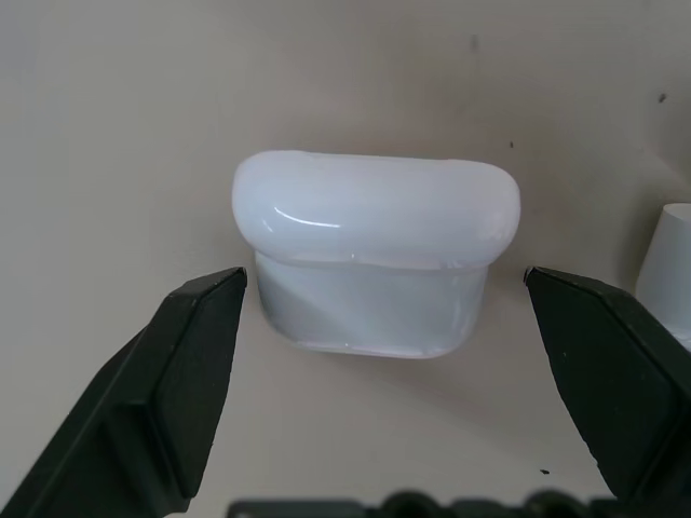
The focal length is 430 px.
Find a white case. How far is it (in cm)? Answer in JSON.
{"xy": [374, 266], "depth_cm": 7.8}
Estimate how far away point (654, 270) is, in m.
0.088
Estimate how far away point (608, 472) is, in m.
0.070
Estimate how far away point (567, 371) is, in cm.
8.1
